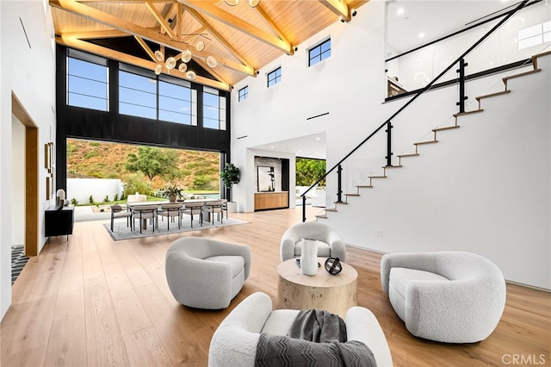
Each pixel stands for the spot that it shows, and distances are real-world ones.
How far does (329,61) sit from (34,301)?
295 inches

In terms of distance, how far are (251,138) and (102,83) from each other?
18.0ft

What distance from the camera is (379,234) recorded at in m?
4.48

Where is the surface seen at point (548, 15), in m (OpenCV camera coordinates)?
(3.89, -2.40, 3.43)

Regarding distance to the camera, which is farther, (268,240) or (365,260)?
(268,240)

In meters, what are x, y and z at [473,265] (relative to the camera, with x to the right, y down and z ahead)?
(1.70, 0.71, 2.08)

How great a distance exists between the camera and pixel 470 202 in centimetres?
344

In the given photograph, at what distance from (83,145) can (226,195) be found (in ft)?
26.5

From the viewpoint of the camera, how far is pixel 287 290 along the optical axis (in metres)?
2.12

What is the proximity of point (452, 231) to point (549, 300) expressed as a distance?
1174 mm

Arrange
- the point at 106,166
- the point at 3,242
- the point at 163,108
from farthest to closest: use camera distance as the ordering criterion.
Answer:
the point at 106,166 > the point at 163,108 > the point at 3,242

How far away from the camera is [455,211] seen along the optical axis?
3.58 m

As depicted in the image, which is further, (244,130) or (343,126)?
(244,130)

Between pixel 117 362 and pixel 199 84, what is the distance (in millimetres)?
10367

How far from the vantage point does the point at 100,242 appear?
16.8ft

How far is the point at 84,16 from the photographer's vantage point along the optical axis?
19.1ft

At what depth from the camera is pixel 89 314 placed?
2334mm

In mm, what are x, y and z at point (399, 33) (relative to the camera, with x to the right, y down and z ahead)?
(2980, -3599, 5773)

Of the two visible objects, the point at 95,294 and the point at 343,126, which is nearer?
the point at 95,294

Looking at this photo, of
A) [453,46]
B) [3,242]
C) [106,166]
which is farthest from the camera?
[106,166]

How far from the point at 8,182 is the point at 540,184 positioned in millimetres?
6052

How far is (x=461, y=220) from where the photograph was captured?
353cm

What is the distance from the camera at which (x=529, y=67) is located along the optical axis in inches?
130
